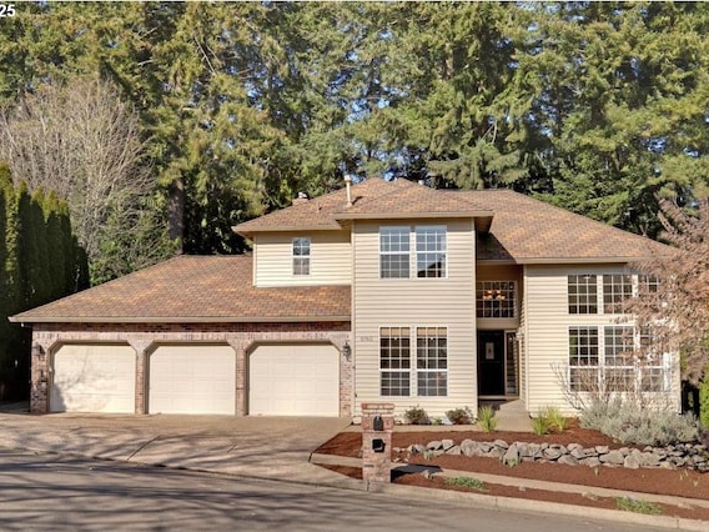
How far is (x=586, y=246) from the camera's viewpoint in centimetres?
1979

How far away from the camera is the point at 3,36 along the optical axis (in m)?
35.7

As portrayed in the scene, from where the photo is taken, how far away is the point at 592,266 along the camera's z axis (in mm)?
19542

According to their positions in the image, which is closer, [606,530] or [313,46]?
[606,530]

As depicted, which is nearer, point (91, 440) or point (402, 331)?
point (91, 440)

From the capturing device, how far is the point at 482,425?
53.3 feet

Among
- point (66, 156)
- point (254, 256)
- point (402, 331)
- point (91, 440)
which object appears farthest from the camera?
point (66, 156)

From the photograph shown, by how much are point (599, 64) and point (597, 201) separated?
6.50m

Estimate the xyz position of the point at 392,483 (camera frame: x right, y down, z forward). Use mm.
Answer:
(618, 3535, 12318)

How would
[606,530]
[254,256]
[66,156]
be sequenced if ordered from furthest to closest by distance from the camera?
[66,156], [254,256], [606,530]

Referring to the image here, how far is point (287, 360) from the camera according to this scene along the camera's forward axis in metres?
20.1

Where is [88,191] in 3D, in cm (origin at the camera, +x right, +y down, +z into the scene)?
(-1062, -296, 3029)

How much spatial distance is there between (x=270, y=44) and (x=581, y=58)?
46.8 feet

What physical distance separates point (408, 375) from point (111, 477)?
8.24 metres

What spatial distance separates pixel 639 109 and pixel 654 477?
23.5 meters

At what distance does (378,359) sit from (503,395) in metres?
5.61

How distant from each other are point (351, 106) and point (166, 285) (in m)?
18.9

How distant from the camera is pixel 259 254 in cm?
2182

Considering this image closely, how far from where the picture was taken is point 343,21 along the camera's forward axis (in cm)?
3916

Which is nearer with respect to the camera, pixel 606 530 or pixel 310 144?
pixel 606 530

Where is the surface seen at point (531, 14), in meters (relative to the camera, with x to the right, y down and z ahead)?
(7.90, -11.26, 33.94)

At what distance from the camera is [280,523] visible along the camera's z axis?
9620 mm

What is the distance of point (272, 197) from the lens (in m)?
35.5
